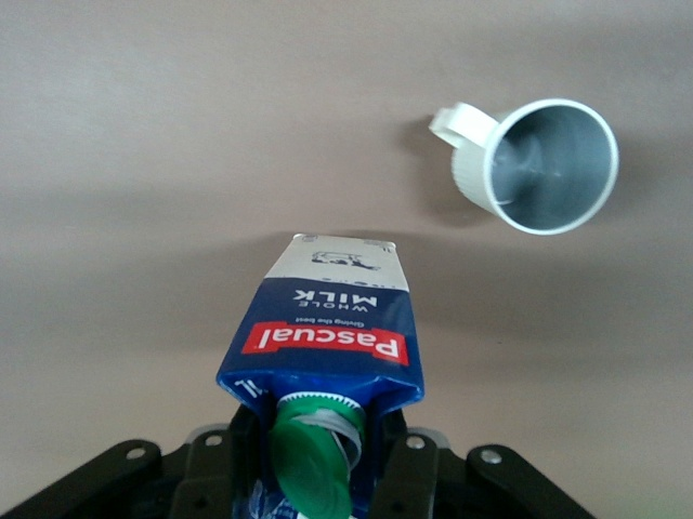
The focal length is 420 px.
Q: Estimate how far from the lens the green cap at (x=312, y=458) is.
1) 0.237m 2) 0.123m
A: 2
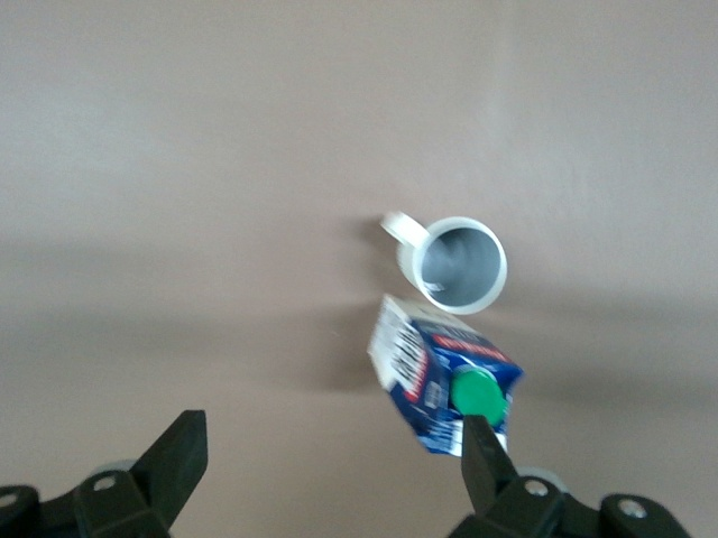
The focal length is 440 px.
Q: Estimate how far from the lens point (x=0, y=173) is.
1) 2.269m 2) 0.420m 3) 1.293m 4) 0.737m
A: 2
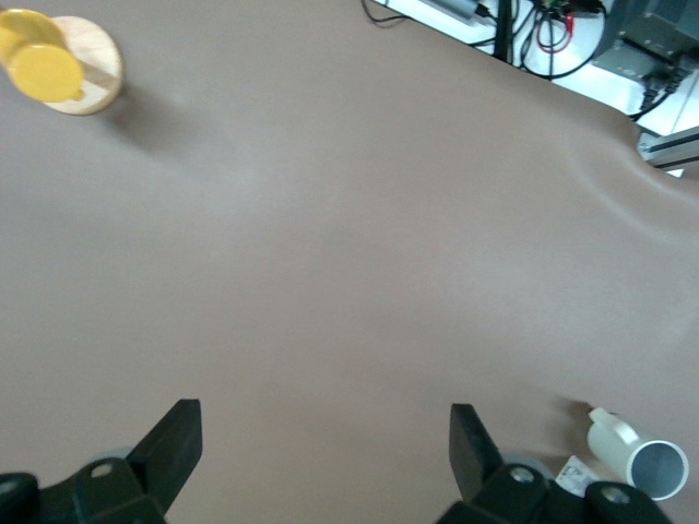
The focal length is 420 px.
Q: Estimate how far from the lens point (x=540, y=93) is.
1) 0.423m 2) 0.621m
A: 2
